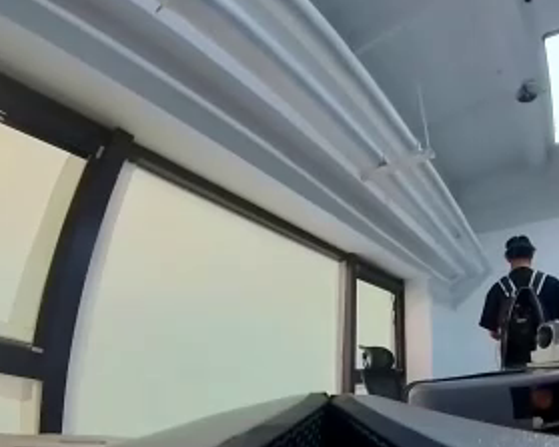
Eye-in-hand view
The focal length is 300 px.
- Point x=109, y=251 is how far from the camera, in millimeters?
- Depth: 1138 millimeters.
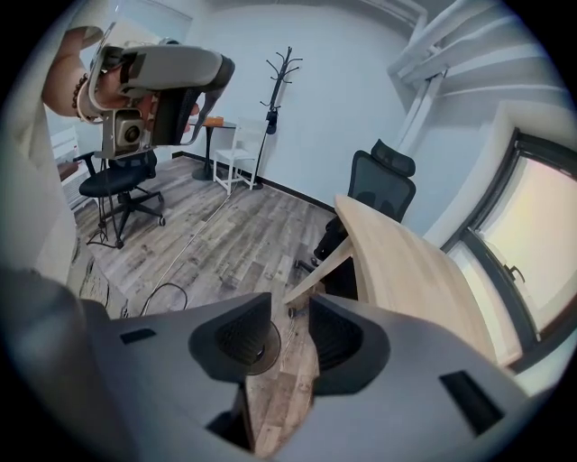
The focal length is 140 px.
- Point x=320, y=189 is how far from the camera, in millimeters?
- Depth: 1796 millimeters.
